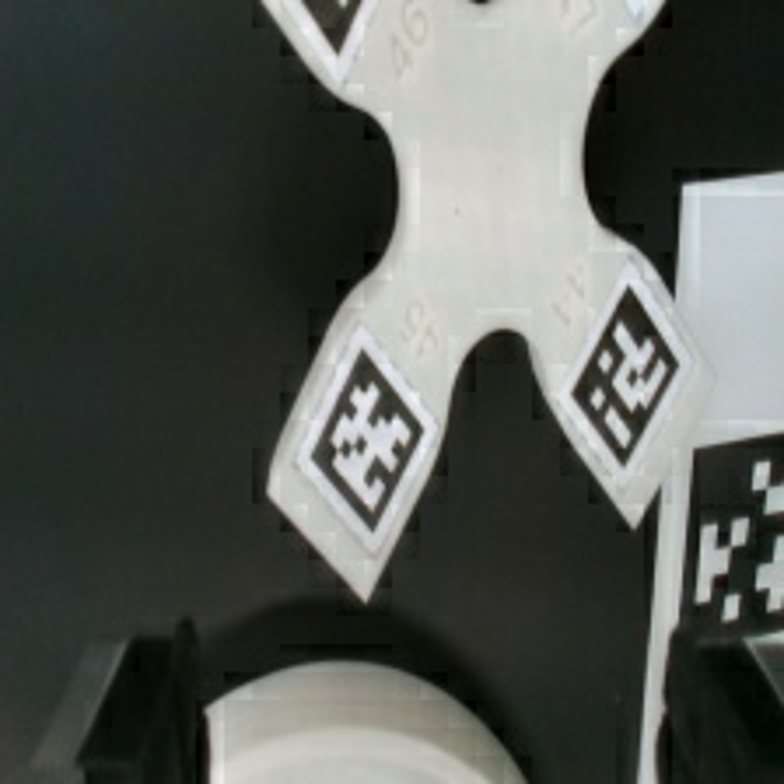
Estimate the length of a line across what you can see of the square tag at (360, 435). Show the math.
True size ~ 2.6 cm
Edges: (315, 414), (419, 464)
Size in the image = sqrt((419 - 315)**2 + (464 - 414)**2) = 115 px
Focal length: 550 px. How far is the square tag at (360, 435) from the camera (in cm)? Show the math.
Distance = focal length * true size / size in the image = 550 * 2.6 / 115 = 12.4 cm
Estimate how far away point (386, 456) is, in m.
0.134
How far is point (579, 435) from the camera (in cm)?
14.0
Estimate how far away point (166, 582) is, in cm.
17.6
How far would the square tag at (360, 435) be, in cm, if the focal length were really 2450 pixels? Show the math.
Distance = focal length * true size / size in the image = 2450 * 2.6 / 115 = 55.4 cm
